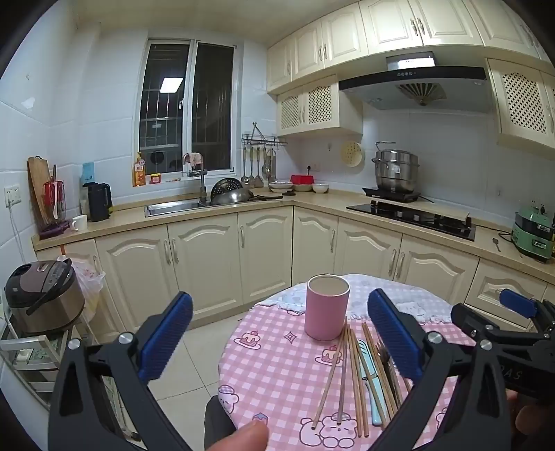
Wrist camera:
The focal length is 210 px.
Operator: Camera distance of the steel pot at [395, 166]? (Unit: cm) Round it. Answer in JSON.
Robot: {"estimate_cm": 104}
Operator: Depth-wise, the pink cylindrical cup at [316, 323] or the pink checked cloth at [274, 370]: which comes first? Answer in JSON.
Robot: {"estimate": "pink checked cloth"}
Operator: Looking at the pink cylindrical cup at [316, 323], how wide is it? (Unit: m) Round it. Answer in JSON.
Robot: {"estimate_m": 0.07}
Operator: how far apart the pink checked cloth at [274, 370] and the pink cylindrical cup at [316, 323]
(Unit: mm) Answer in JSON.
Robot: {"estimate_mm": 119}
